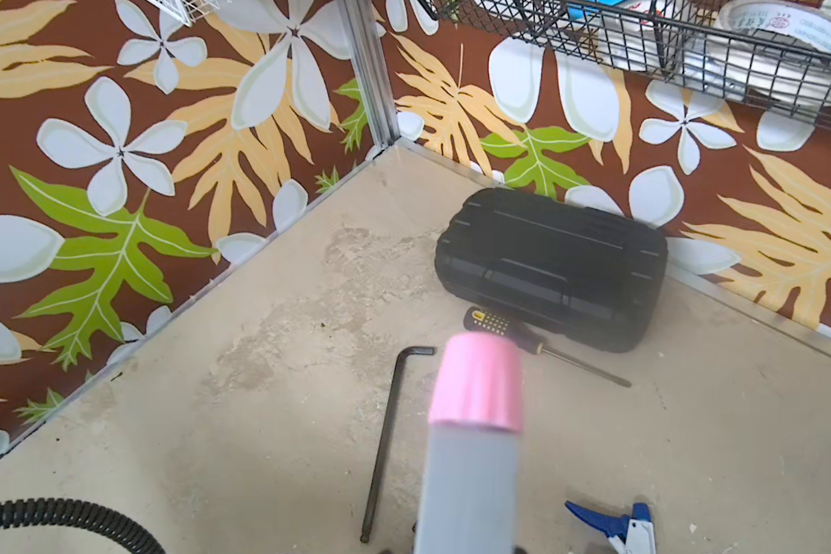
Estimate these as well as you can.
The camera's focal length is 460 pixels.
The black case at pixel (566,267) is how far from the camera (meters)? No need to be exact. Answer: 0.50 m.
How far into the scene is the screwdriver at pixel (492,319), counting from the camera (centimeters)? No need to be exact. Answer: 53 cm.
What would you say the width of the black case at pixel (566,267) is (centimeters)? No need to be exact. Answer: 14 cm.
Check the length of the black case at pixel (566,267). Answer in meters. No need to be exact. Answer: 0.24 m.
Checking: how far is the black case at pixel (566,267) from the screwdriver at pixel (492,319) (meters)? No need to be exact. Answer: 0.10 m.
